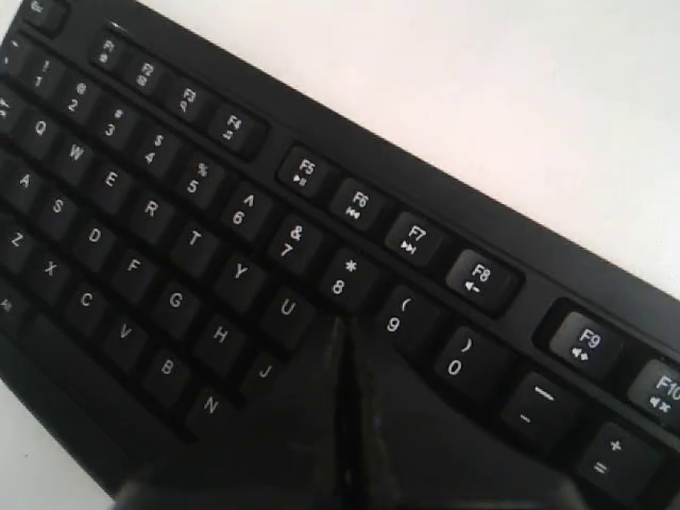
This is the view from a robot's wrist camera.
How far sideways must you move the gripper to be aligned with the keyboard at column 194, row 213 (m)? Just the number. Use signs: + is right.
-0.047
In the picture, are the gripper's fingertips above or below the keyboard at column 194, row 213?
below
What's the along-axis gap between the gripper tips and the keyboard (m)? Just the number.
0.059
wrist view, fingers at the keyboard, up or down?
up
